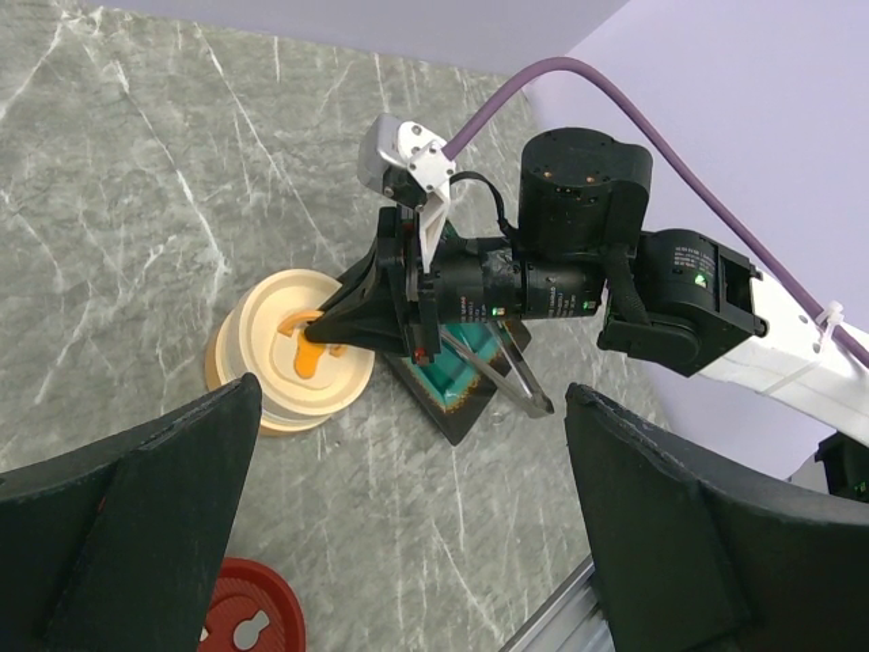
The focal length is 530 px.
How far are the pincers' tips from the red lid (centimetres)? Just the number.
27.6
